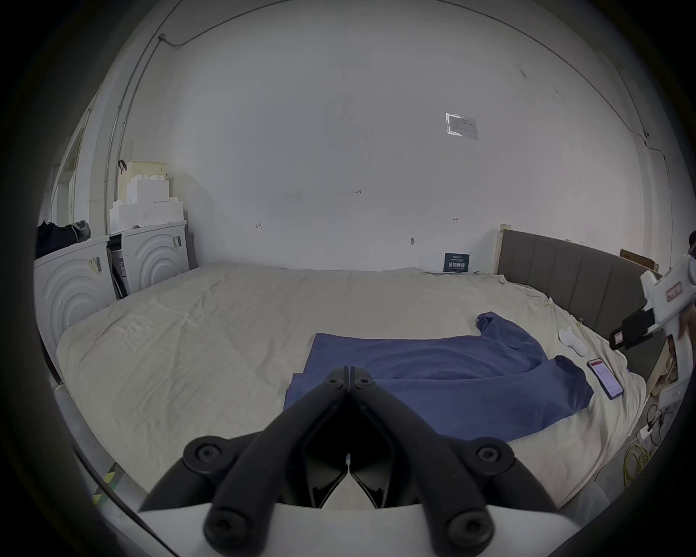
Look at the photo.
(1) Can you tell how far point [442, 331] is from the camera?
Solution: 20.7in
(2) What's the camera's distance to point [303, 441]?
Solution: 2.1in
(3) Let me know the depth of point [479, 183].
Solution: 40.8in
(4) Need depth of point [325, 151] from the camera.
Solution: 42.1in
